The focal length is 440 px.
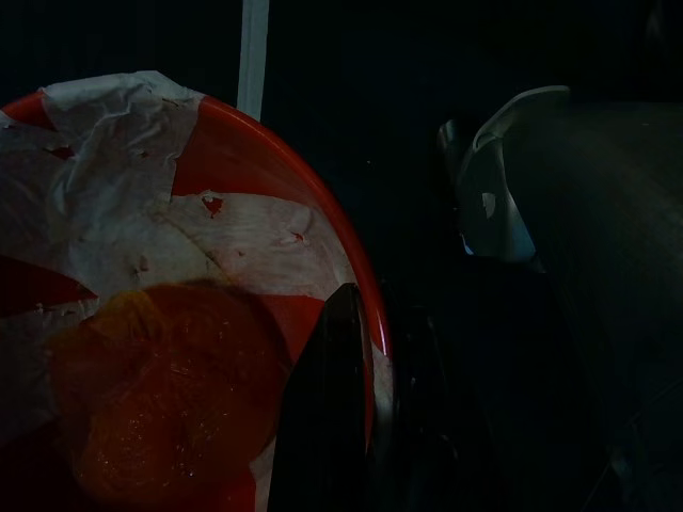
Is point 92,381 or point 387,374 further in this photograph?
point 92,381

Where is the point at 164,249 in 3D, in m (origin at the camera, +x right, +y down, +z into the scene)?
(-0.059, -0.002, 0.142)

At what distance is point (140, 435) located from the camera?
130mm

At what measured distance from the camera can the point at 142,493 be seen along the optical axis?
13.0cm

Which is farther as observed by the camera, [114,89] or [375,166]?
[375,166]

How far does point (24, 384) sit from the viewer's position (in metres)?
0.137

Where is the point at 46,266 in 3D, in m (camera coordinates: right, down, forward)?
(-0.095, 0.004, 0.136)

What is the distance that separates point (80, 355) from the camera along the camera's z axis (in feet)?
0.474

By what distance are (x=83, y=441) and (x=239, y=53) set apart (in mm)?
586

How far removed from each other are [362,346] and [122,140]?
0.260ft

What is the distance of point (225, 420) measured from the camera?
137 millimetres

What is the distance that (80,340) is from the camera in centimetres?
14.6

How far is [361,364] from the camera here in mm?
77

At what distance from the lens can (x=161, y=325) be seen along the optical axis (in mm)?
140

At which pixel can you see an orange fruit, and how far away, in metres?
(160, 384), 0.134 metres

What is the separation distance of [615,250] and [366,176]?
52.5cm

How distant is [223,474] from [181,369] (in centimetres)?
3.8

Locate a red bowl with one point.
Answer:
(280, 181)

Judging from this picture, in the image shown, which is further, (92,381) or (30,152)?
(92,381)
